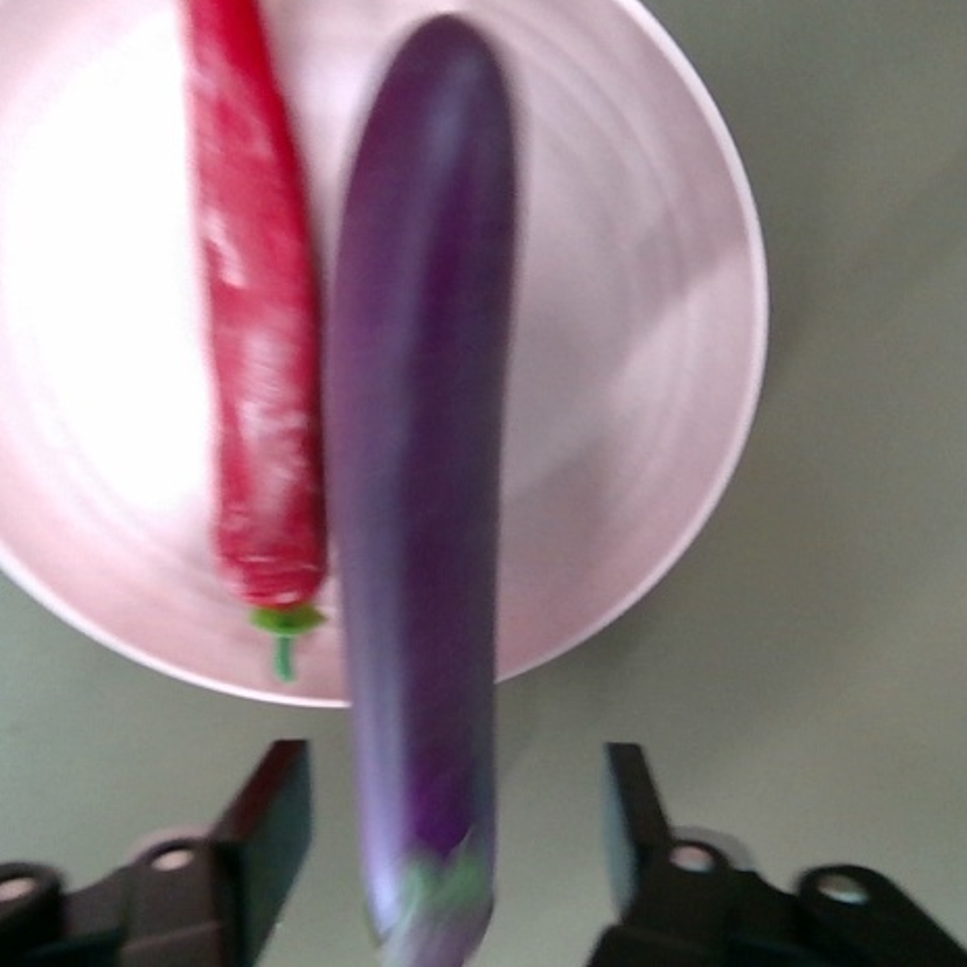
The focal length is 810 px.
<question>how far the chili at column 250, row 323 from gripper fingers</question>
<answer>approximately 0.109m</answer>
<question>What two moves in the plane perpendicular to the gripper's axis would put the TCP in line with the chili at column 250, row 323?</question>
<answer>left by 0.047m / up by 0.095m</answer>
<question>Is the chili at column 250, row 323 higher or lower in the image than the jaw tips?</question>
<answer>higher</answer>
